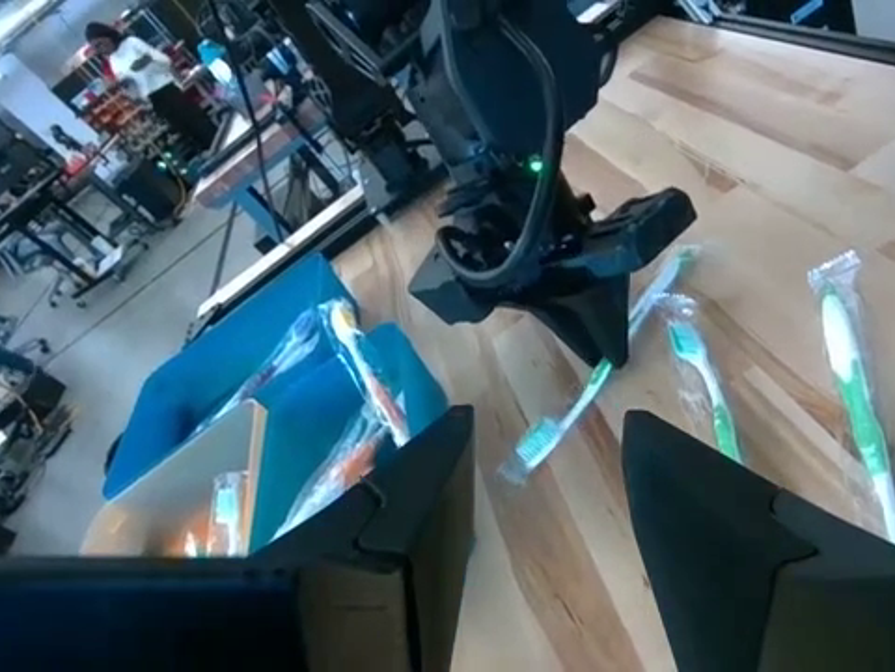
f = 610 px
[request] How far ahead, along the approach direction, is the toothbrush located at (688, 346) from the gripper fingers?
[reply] 24.4 centimetres.
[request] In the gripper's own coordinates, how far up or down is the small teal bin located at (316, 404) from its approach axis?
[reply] Down 15.4 centimetres.
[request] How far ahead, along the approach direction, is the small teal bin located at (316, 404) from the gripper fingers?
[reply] 33.4 centimetres.
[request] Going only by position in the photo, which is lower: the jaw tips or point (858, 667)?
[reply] Point (858, 667).
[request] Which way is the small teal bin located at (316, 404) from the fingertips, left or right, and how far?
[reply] Left 15.6 centimetres.
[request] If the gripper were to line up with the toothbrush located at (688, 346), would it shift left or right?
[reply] Right.
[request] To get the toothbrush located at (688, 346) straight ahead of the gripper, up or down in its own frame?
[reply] Down.
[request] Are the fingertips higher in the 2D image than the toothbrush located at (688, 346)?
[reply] No.
